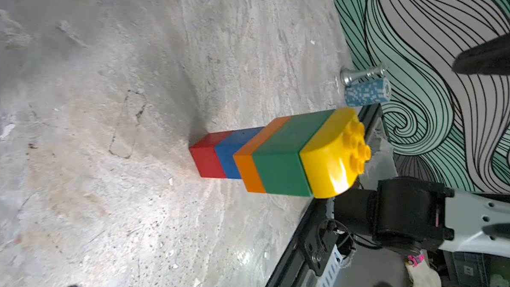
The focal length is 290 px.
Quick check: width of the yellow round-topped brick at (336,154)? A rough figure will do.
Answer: Roughly 0.04 metres
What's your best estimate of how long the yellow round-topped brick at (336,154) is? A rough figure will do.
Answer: Roughly 0.05 metres
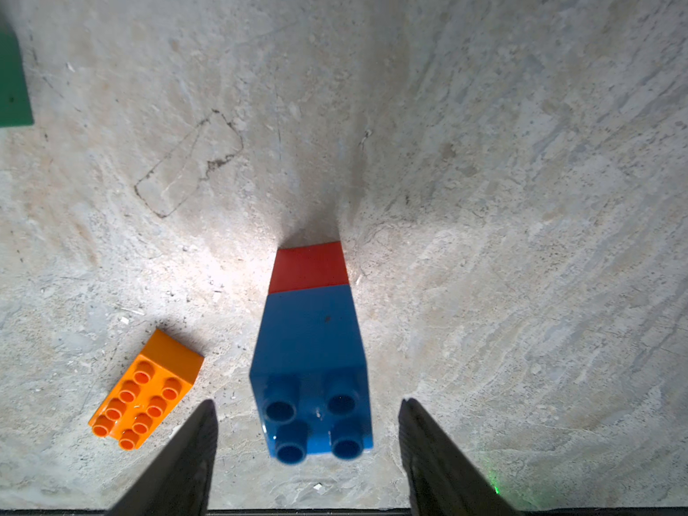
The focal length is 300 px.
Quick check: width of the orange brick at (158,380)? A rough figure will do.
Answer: Roughly 0.03 metres
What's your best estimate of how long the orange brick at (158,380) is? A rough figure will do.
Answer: Roughly 0.07 metres
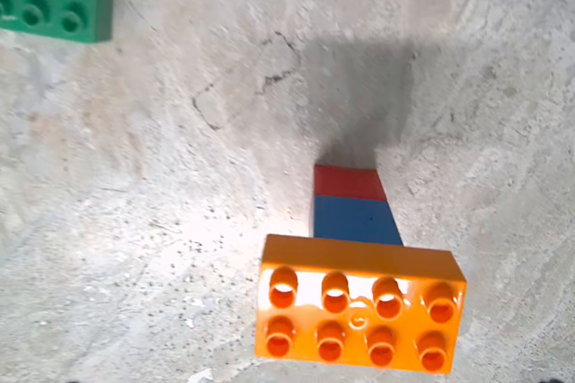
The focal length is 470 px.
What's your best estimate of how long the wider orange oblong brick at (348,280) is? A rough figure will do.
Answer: Roughly 0.06 metres
